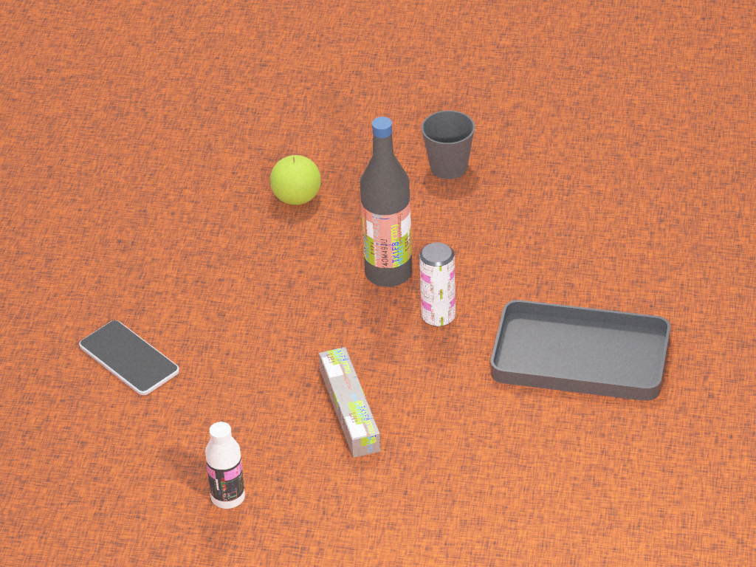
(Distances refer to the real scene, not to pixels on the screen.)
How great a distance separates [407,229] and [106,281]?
0.493 meters

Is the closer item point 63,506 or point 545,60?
point 63,506

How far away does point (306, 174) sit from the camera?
3.812 metres

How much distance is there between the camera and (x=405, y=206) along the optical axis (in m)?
3.614

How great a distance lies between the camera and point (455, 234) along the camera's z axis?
12.440 ft

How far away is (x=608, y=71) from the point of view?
4091 millimetres

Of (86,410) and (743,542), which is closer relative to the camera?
(743,542)

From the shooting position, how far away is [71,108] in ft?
13.350

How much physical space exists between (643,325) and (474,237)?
1.107 ft

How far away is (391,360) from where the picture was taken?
358.4 cm

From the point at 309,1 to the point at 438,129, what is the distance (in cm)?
50.8

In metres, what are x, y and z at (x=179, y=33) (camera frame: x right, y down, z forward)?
(-0.358, -0.450, 4.219)

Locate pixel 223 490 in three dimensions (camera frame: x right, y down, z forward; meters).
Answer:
(-0.221, 0.296, 3.347)

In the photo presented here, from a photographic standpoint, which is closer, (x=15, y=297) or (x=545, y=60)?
(x=15, y=297)

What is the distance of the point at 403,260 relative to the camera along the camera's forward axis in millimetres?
3680

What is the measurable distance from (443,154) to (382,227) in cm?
27.7

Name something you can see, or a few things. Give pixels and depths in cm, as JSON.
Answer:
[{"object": "cup", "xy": [448, 142], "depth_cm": 392.1}, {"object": "bottle", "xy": [385, 212], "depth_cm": 360.0}]

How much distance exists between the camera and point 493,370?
11.592ft
